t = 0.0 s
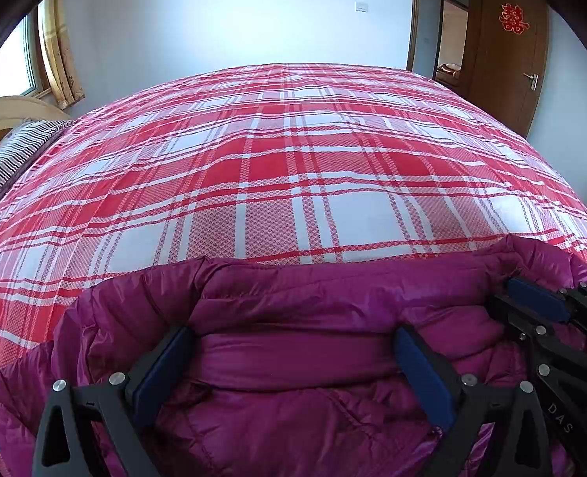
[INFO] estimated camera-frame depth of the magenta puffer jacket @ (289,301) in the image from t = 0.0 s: 9.4cm
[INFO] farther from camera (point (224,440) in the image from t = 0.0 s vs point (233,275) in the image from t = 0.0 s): point (233,275) in the image from t = 0.0 s
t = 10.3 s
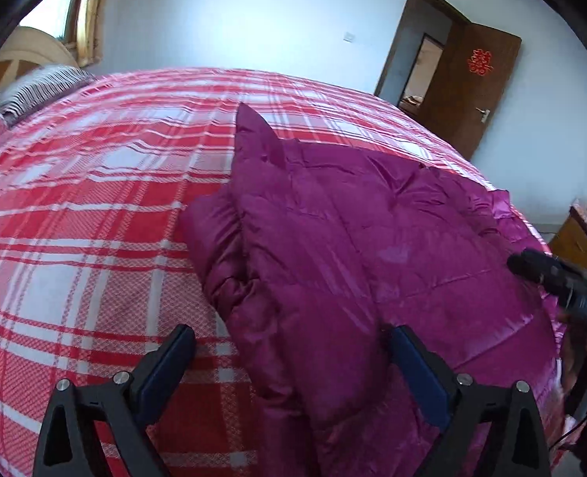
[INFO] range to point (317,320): 9.7cm
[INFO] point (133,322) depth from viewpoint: 10.1cm
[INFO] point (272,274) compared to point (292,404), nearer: point (292,404)
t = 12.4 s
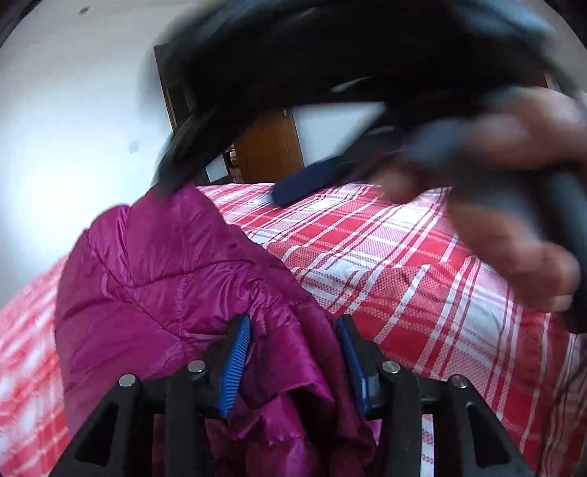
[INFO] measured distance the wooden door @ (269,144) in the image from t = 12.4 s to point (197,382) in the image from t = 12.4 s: 258.1cm
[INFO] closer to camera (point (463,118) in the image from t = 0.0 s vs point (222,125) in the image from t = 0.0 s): point (222,125) in the image from t = 0.0 s
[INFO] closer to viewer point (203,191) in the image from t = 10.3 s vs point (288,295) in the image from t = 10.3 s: point (288,295) in the image from t = 10.3 s
